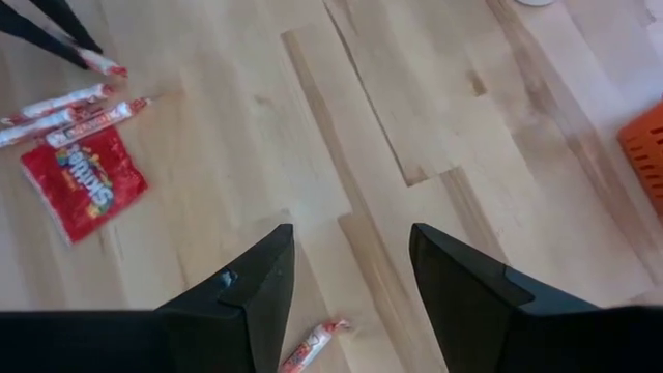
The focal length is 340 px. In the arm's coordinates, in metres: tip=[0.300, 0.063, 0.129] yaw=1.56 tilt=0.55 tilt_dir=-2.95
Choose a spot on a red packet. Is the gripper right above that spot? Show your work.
Red packet: pixel (84, 175)
Where the gripper would land: (366, 244)
Error right in the picture ≈ -0.213 m
Error up in the picture ≈ 0.050 m
Picture right, in the arm's axes = (cos(yaw), sin(yaw)) = (cos(1.56), sin(1.56)) = (0.011, 1.000)
Picture up, in the arm's axes = (-sin(yaw), cos(yaw)) = (-1.000, 0.011)
Move = error right × picture right + error up × picture up = -0.213 × (0.011, 1.000) + 0.050 × (-1.000, 0.011) = (-0.052, -0.212) m
Target = tip + move = (0.300, 0.063) + (-0.052, -0.212) = (0.248, -0.149) m
Length of the move = √((-0.052)² + (-0.212)²) = 0.218 m
Lined up (within 0.02 m)? 0.218 ≥ 0.02, so no
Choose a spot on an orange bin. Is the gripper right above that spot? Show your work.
Orange bin: pixel (640, 135)
Where the gripper would land: (366, 244)
Error right in the picture ≈ 0.185 m
Error up in the picture ≈ 0.074 m
Picture right, in the arm's axes = (cos(yaw), sin(yaw)) = (cos(1.56), sin(1.56)) = (0.011, 1.000)
Picture up, in the arm's axes = (-sin(yaw), cos(yaw)) = (-1.000, 0.011)
Move = error right × picture right + error up × picture up = 0.185 × (0.011, 1.000) + 0.074 × (-1.000, 0.011) = (-0.072, 0.186) m
Target = tip + move = (0.300, 0.063) + (-0.072, 0.186) = (0.228, 0.249) m
Length of the move = √((-0.072)² + 0.186²) = 0.199 m
Lined up (within 0.02 m)? 0.199 ≥ 0.02, so no
